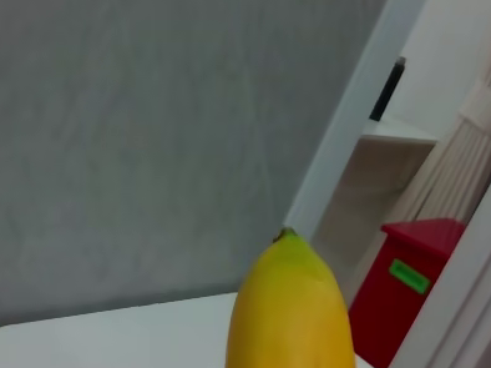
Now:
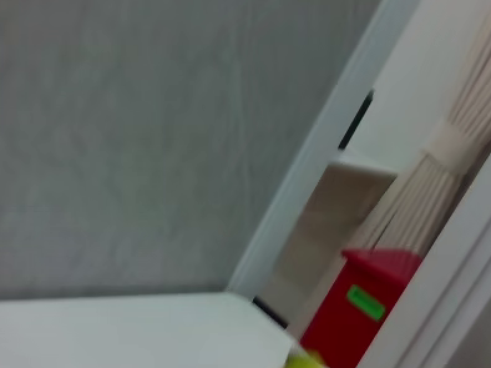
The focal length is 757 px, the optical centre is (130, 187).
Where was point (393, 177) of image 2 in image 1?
[431, 145]
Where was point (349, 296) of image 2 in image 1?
[392, 270]
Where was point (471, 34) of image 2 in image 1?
out of view
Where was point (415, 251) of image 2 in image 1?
[458, 218]
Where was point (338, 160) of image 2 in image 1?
[371, 132]
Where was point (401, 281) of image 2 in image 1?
[445, 251]
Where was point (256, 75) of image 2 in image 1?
[265, 77]
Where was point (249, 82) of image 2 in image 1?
[259, 84]
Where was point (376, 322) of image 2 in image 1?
[421, 295]
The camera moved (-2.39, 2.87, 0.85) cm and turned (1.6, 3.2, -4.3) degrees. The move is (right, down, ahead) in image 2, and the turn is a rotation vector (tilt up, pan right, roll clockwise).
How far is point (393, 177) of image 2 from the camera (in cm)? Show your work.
Same point in image 1: (431, 145)
Lens distortion: small
Without the rotation = (431, 145) rotated by (-1.6, -3.2, 4.3) degrees = (384, 187)
Shift in y = 187 - 177 = 10 px
Pixels from centre = 187 - 187 = 0 px
Depth = (focal length * move down - pixels from centre * move ahead) / shift = (757 * 2.87 - 0 * 0.85) / 10 = (2172.59 - 0) / 10 = 2172.59 / 10 = 217.3 cm
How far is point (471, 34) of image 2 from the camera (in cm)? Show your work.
Same point in image 1: out of view, so can't triangulate
Depth by eye ≈ 202.6 cm
